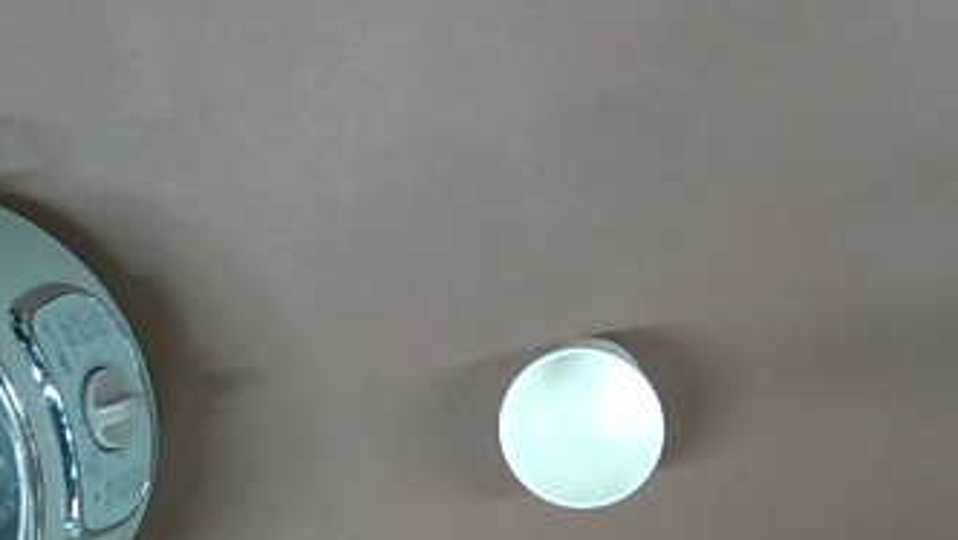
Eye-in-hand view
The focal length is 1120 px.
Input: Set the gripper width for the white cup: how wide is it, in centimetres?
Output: Best guess: 7.6 cm.
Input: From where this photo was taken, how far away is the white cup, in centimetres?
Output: Around 53.2 cm.
